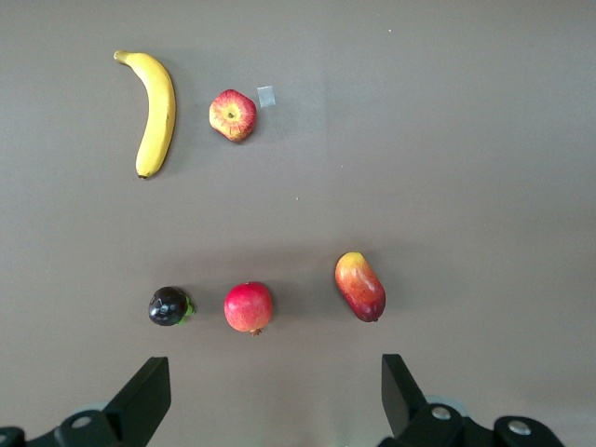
1. I need the small pale scrap seen at (267, 97) at the banana seen at (155, 112). Do I move it left or right in the picture?
1) left
2) right
1
2. Is the apple seen at (233, 115) too wide to fit in a gripper that opens to 40 mm?
1) Yes
2) No
1
3. What camera-frame translation would place the small pale scrap seen at (267, 97) exactly where the apple seen at (233, 115) is (left/right, up/down, forward/back)?
1) 45 mm to the right, 45 mm down, 50 mm back
2) 45 mm to the left, 45 mm down, 50 mm back
3) 45 mm to the left, 45 mm up, 50 mm back
4) 45 mm to the right, 45 mm up, 50 mm back
2
